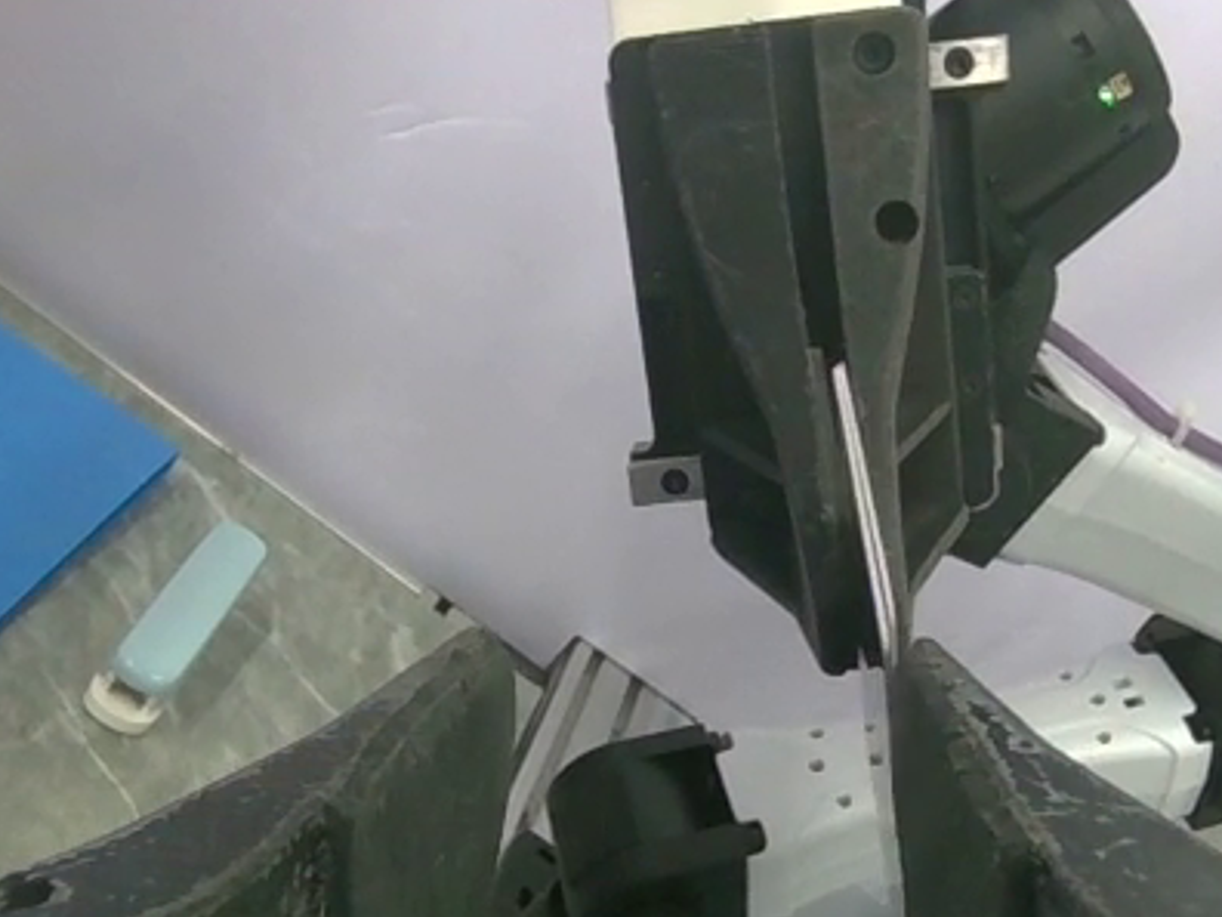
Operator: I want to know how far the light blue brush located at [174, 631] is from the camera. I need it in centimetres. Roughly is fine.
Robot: 55 cm
